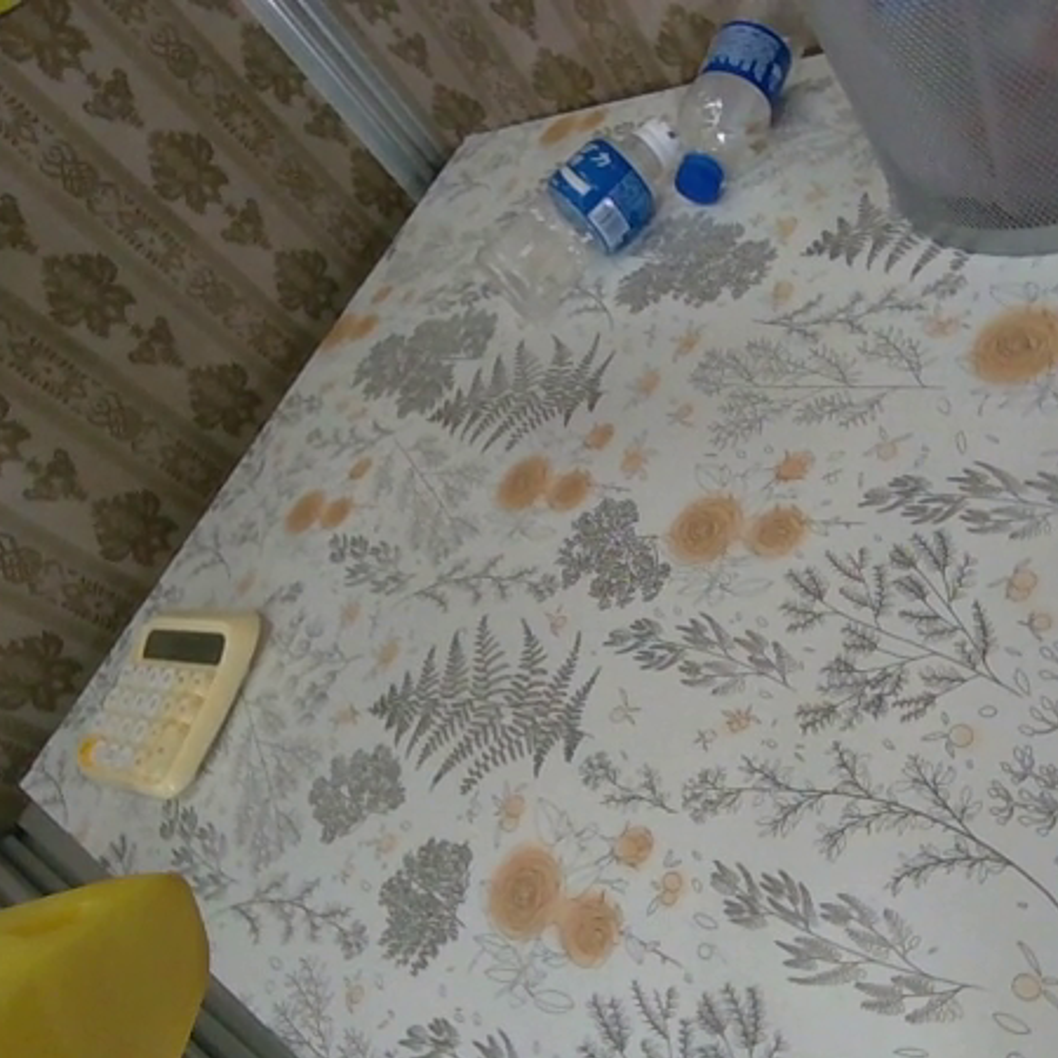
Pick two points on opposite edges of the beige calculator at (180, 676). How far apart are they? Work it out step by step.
Actual size ≈ 12.5 cm
Edge pixels: (123, 786), (215, 611)
Size in pixels = √((215 − 123)² + (786 − 611)²) = 198 px
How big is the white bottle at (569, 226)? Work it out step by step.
Actual size ≈ 16.9 cm
Edge pixels: (500, 288), (675, 134)
Size in pixels = √((675 − 500)² + (288 − 134)²) = 233 px
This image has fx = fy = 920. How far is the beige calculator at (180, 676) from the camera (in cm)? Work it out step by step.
Distance from the camera = focal length × actual size ÷ size in pixels = 920 × 12.5 ÷ 198 = 58.1 cm
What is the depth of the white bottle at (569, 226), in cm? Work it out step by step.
Distance from the camera = focal length × actual size ÷ size in pixels = 920 × 16.9 ÷ 233 = 66.7 cm
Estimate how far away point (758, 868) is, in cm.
36.2
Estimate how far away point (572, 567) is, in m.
0.505
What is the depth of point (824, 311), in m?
0.510
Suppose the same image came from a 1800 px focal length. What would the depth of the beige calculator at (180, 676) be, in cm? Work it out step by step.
Distance from the camera = focal length × actual size ÷ size in pixels = 1800 × 12.5 ÷ 198 = 113.6 cm
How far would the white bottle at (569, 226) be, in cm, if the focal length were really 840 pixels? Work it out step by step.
Distance from the camera = focal length × actual size ÷ size in pixels = 840 × 16.9 ÷ 233 = 60.9 cm
